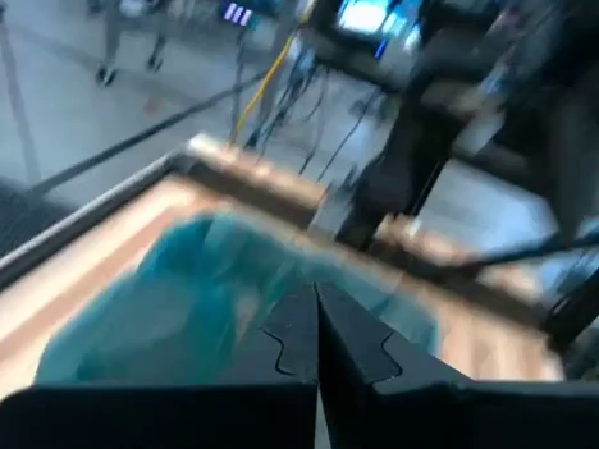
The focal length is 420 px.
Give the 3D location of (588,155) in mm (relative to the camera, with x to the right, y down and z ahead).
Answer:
(160, -38, 236)

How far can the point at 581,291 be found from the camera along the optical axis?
26.03 inches

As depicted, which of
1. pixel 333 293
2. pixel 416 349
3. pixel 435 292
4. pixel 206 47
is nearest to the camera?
pixel 416 349

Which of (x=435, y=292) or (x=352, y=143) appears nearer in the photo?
(x=435, y=292)

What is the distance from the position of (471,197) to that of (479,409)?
3209mm

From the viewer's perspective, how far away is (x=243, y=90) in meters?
3.55

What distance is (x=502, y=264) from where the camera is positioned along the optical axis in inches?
26.59

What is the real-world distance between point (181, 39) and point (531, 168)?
4642mm

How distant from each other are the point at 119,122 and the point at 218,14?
1.93 m

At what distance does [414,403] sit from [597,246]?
0.71 meters

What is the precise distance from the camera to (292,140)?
9.024 ft

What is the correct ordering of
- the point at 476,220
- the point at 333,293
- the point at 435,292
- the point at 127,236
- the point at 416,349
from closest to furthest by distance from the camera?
the point at 416,349, the point at 333,293, the point at 127,236, the point at 435,292, the point at 476,220

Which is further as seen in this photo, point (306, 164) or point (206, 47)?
point (206, 47)

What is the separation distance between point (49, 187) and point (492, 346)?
6.522 feet

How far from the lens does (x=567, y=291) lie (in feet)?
2.28

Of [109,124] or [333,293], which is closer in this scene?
[333,293]

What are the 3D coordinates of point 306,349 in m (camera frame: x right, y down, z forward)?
(0.001, 0.021, 0.068)

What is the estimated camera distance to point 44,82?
2800 millimetres

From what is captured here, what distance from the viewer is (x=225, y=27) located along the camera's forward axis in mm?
4021

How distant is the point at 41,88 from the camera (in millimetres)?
2721

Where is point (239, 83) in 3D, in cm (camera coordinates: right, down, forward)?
(-54.5, -127.7, 375.2)

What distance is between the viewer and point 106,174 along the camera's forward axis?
2111 millimetres

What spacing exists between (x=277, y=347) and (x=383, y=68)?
38.92 inches
